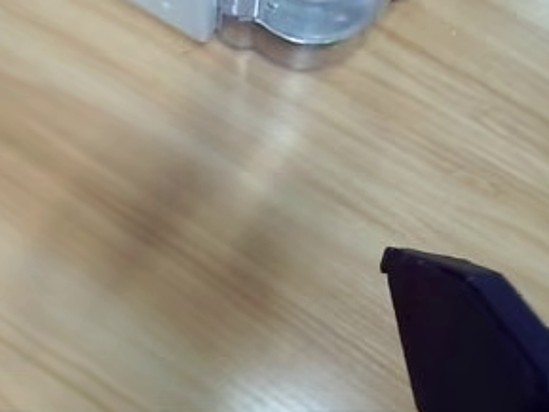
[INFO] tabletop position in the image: (18, 150)
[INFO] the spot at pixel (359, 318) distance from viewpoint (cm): 27.5
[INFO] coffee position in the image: coffee not found
